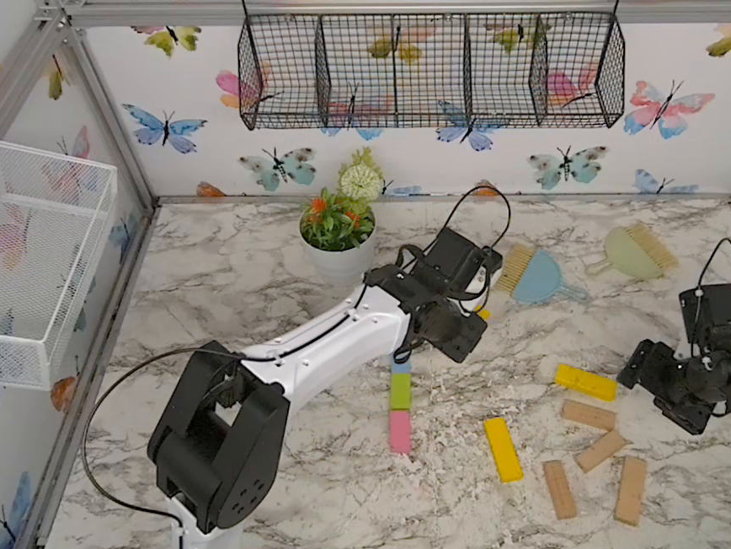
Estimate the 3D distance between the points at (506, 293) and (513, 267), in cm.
5.5
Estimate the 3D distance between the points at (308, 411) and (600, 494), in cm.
43.5
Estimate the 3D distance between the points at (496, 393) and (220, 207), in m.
0.645
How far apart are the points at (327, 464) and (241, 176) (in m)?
0.602
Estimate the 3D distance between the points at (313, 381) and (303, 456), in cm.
41.2
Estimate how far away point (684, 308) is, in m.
0.747
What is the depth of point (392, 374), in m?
0.984
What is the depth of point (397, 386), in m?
0.969
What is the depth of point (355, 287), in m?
1.099
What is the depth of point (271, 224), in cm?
120.1
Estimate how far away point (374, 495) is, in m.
0.876
